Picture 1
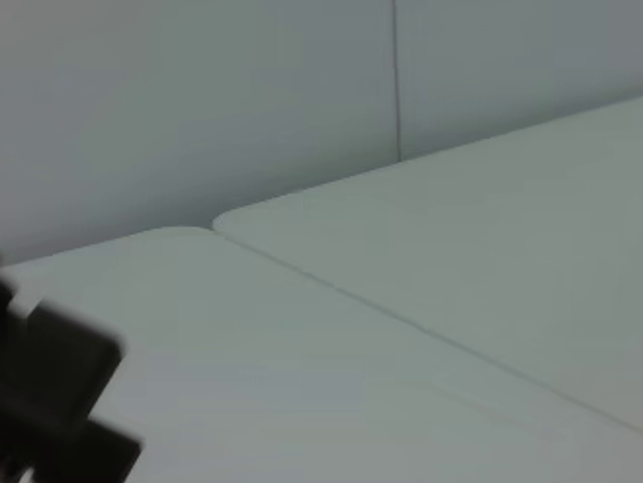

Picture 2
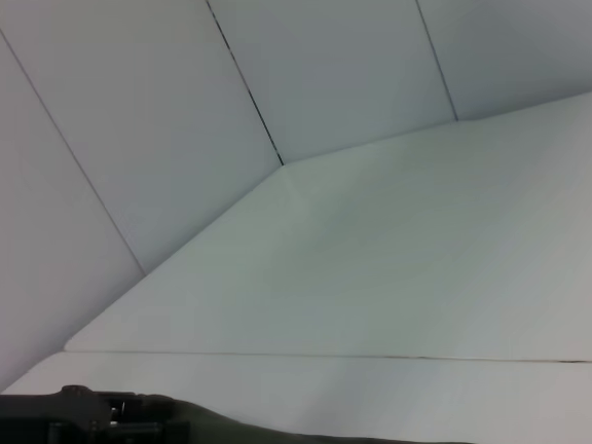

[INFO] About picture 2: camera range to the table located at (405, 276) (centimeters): 61.8
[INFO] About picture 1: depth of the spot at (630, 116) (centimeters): 98.2
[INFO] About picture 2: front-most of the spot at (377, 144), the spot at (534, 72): spot at (534, 72)
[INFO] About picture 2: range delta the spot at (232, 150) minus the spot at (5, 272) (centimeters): 30.0
